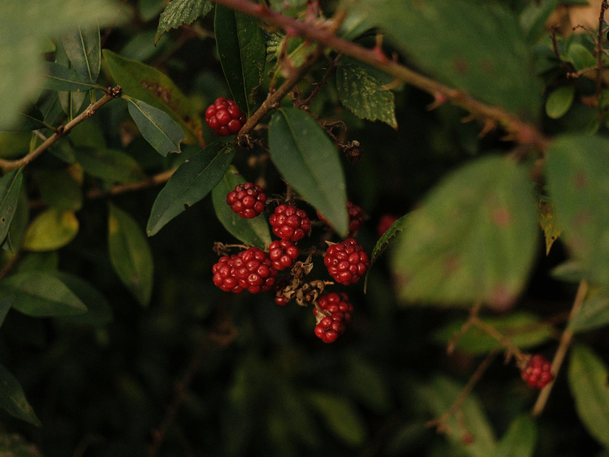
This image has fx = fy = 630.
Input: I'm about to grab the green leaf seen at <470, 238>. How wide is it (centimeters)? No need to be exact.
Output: 4 cm.
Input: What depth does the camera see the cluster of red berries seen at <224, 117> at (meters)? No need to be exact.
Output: 0.25 m.
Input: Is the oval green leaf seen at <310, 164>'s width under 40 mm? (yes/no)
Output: Yes.
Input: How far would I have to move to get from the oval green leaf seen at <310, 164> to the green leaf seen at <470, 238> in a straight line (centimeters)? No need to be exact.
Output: 6 cm.
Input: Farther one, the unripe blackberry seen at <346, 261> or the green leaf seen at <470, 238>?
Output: The unripe blackberry.
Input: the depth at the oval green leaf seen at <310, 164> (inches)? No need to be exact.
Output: 8 in.
